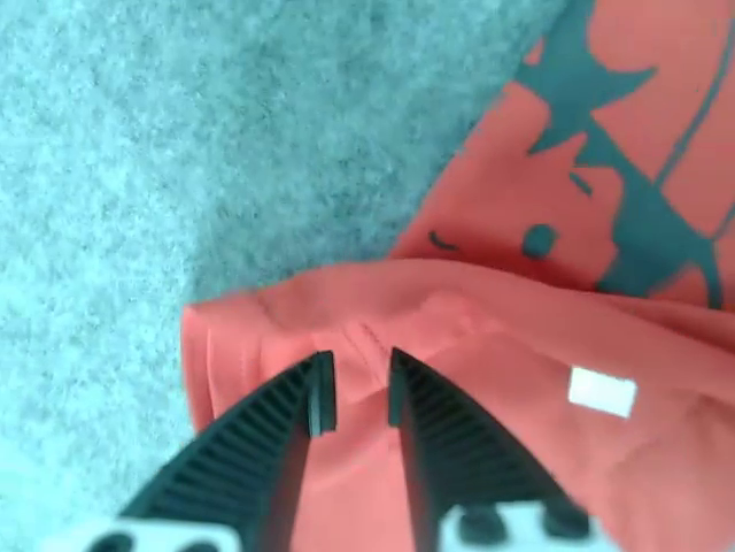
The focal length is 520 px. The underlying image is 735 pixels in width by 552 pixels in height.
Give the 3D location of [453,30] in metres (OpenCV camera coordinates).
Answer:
(0.024, -0.066, 0.140)

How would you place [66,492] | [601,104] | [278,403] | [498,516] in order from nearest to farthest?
[498,516] < [278,403] < [601,104] < [66,492]

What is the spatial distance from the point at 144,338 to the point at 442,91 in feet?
0.412

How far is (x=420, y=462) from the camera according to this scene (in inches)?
3.64

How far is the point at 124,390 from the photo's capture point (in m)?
0.185

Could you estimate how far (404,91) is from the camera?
0.478ft

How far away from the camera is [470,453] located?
0.093 meters

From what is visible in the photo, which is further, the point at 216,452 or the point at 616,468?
the point at 616,468

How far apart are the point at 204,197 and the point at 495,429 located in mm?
111

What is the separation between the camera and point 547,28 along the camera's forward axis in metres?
0.137

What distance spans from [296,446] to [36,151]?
13.0 centimetres

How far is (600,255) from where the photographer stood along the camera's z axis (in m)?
0.143

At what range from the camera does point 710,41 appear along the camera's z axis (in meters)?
0.123

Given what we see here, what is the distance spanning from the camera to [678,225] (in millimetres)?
137

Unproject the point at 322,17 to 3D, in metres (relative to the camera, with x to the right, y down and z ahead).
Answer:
(-0.012, -0.071, 0.143)

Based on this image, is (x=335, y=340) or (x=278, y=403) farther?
(x=335, y=340)

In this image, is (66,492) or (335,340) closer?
(335,340)

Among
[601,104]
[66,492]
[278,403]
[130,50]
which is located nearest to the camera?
[278,403]

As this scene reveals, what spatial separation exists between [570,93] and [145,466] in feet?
0.613

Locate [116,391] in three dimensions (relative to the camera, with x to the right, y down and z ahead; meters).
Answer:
(-0.089, 0.041, 0.185)

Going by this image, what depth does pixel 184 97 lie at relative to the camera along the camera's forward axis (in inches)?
6.05

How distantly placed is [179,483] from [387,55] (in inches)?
4.61

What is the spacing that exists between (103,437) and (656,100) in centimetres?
20.6
